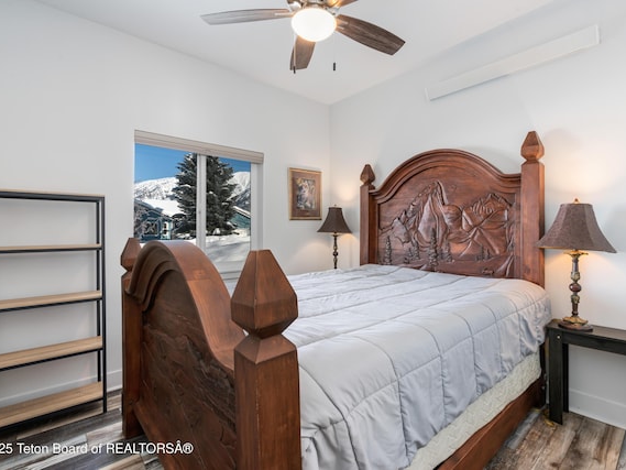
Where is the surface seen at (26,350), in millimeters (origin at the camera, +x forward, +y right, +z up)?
(2246, -1877, -759)

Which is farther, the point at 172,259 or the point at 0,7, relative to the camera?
the point at 0,7

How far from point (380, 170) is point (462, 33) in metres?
1.39

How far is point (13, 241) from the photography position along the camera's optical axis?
2.26 m

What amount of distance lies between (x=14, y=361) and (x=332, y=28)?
2641mm

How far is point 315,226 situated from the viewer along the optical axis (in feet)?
13.1

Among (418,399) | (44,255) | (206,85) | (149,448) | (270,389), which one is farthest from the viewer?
(206,85)

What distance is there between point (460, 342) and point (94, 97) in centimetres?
293

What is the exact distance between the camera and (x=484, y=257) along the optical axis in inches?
101

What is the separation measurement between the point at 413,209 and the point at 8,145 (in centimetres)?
306

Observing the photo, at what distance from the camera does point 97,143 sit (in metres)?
2.55

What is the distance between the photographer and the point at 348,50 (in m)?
2.86

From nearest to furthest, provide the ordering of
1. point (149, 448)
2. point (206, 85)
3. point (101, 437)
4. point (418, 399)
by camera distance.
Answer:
1. point (418, 399)
2. point (149, 448)
3. point (101, 437)
4. point (206, 85)

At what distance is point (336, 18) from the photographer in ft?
5.77

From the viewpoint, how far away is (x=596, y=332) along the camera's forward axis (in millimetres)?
1867

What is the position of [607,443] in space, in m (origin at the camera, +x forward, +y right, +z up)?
(1.82, 1.68, -1.18)

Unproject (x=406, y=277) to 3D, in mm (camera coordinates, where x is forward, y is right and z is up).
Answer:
(2652, 761, -347)

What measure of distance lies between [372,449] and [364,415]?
9cm

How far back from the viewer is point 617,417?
6.54 ft

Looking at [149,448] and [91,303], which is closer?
[149,448]

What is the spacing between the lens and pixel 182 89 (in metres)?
2.96

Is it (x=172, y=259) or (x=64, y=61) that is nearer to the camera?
(x=172, y=259)

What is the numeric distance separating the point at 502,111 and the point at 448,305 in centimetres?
182
